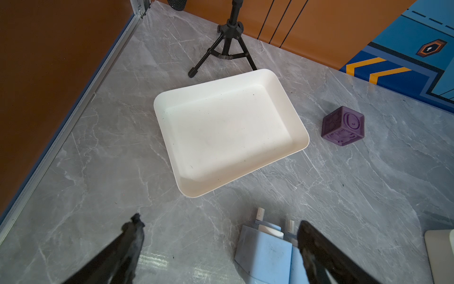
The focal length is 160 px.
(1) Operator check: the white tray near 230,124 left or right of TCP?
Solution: The answer is right.
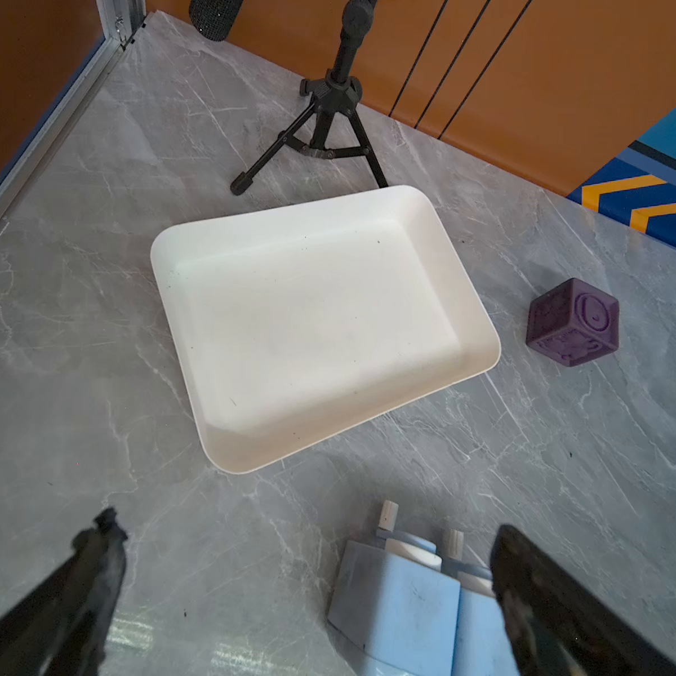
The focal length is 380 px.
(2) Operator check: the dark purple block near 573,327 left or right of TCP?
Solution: The answer is right.
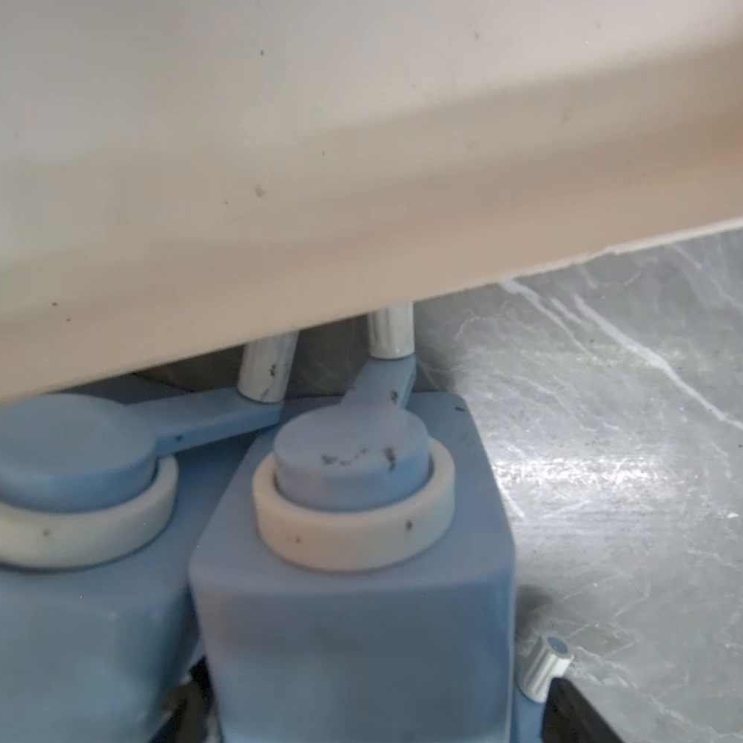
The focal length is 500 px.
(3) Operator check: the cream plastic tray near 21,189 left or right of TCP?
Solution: The answer is left.
